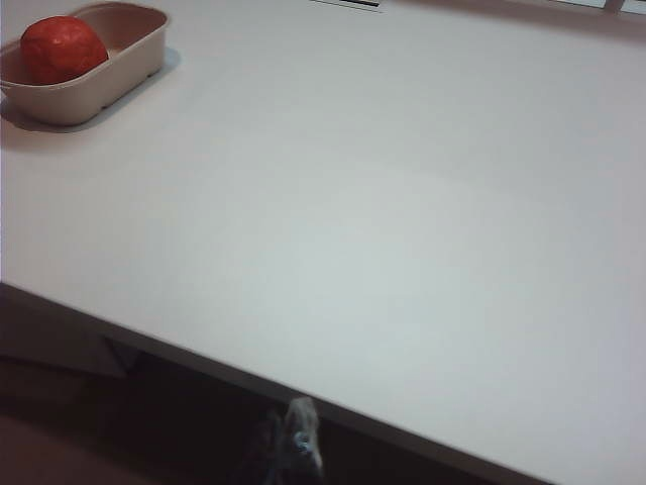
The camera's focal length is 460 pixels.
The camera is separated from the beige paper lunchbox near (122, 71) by 45.0 centimetres.
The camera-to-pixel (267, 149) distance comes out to 42.8 centimetres.
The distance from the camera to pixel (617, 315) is 31.4 centimetres.
